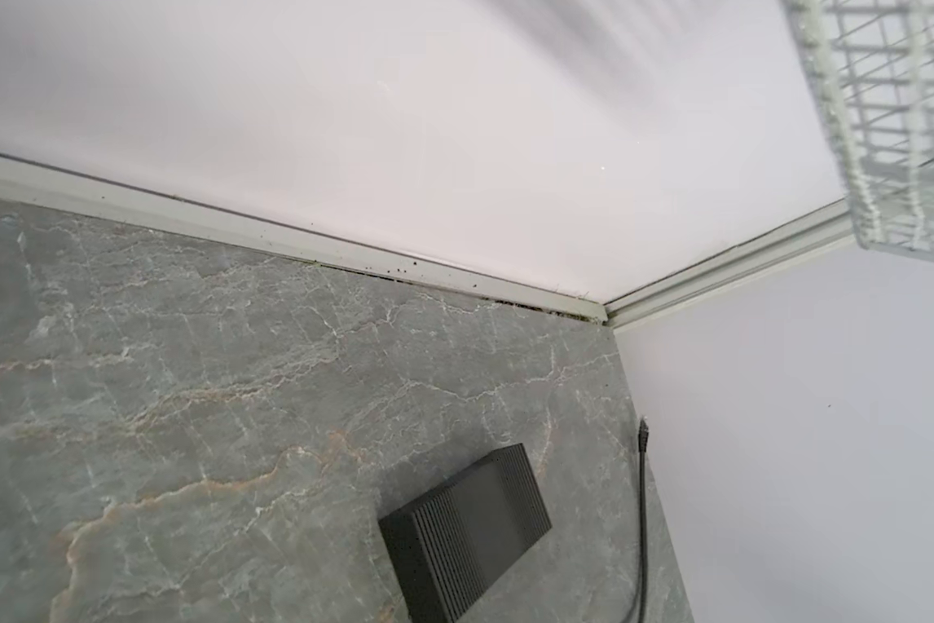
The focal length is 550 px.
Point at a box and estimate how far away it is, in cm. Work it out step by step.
Pixel: (464, 537)
Edges: (437, 485), (496, 582)
Apparent size = √((496 - 437)² + (582 - 485)²) = 114 px
Physical size ≈ 7.3 cm
Depth = focal length × physical size / apparent size = 550 × 7.3 / 114 = 35.2 cm
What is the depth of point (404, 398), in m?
0.38
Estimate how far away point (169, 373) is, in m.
0.26
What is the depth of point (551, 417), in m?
0.52
